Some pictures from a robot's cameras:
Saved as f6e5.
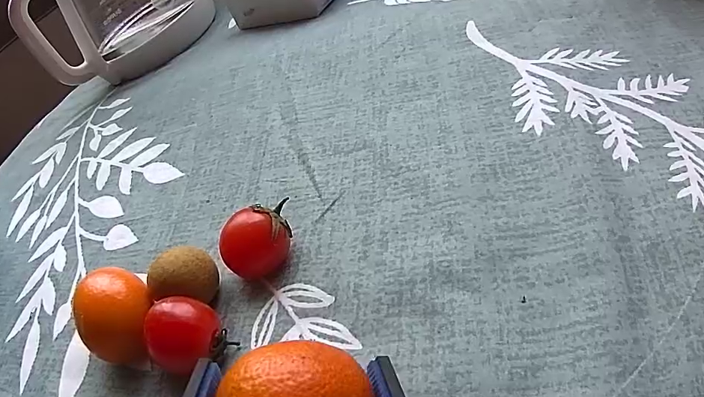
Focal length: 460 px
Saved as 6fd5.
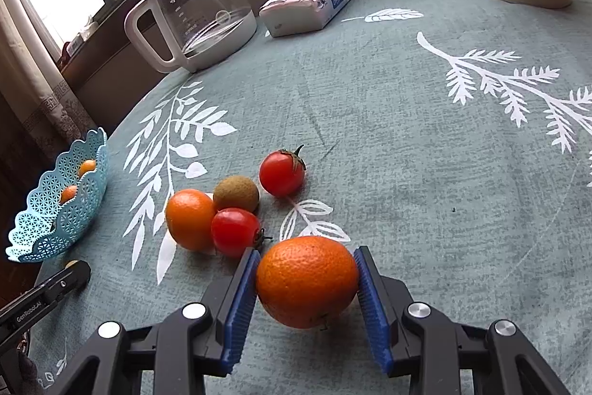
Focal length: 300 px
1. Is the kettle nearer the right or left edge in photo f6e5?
Left.
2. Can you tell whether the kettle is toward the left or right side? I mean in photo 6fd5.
Left.
